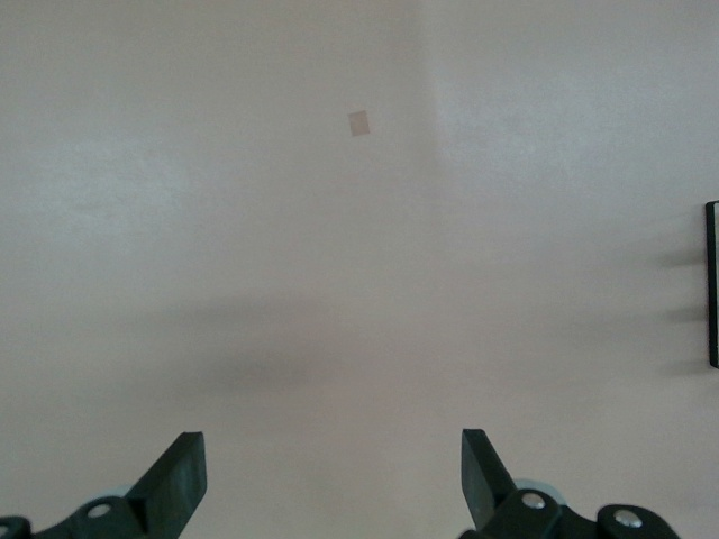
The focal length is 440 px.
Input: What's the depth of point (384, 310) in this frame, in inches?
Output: 23.4 in
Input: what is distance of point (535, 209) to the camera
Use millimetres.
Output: 568 mm
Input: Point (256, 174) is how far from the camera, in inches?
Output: 22.7 in
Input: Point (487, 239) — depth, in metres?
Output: 0.576 m
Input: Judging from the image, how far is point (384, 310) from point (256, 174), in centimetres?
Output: 25.0 cm
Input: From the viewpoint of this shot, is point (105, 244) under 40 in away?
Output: Yep
